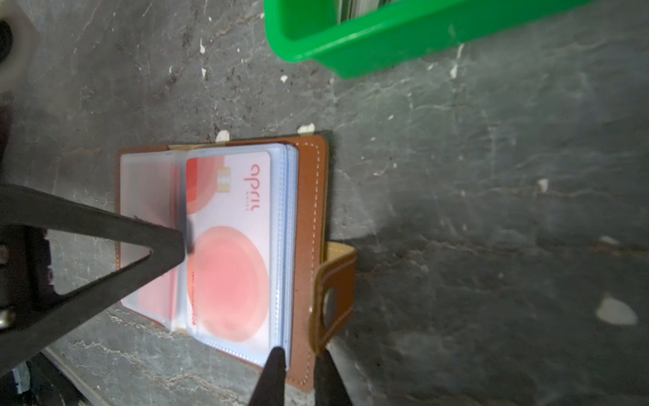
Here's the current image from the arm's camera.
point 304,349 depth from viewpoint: 0.109 metres
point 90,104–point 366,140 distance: 0.228 metres
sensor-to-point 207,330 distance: 0.126 metres
